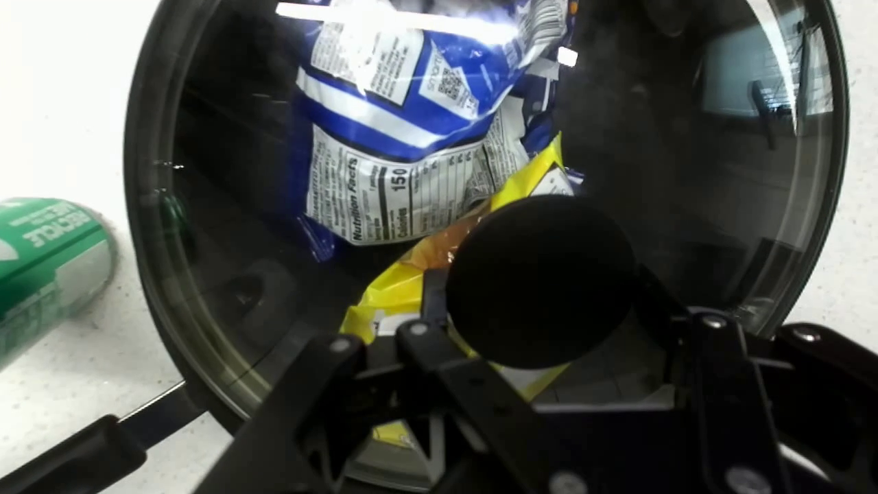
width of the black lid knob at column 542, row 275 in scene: 6 cm
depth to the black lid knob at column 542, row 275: 15 cm
